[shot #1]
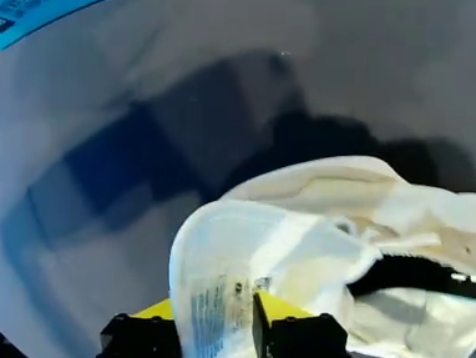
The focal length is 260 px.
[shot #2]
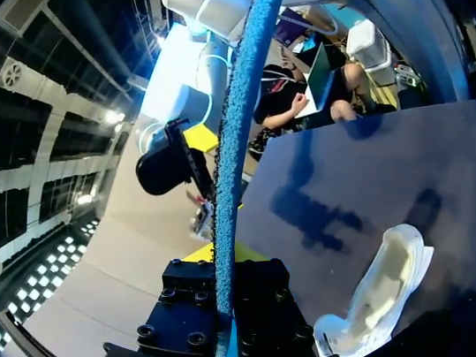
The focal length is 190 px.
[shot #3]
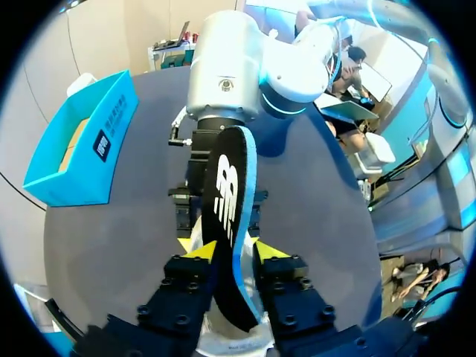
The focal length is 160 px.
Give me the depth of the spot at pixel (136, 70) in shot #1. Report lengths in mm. 222 mm, roughly.
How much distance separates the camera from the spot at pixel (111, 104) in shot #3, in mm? 255 mm, roughly.
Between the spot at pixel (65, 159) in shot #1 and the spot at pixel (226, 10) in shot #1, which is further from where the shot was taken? The spot at pixel (65, 159) in shot #1 is the more distant one.
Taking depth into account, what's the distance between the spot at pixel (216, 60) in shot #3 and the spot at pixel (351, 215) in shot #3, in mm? ~420 mm
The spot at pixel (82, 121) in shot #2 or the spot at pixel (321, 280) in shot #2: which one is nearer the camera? The spot at pixel (321, 280) in shot #2.
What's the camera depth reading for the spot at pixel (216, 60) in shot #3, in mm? 144 mm from the camera.
